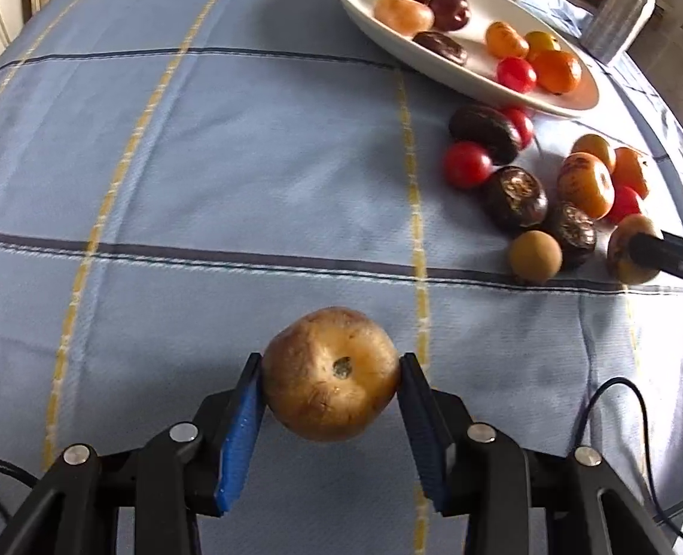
**The spot at (450, 231) to the spot at (436, 112), how far, in cm? Return JSON.**
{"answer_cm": 9.5}

**Estimate the distance between the camera and the spot at (466, 494). Use cm. Return JSON.**
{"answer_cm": 6.4}

**Can you tell how far the spot at (527, 203) is from the camera, in cm? Return JSON.**
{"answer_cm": 17.7}

**Can you tell how far the spot at (292, 236) is from the camera, in cm? Return JSON.**
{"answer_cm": 16.7}

**Which sits in front relative to the camera, the spot at (436, 112) or the spot at (450, 231)? Return JSON.**
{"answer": "spot at (450, 231)"}

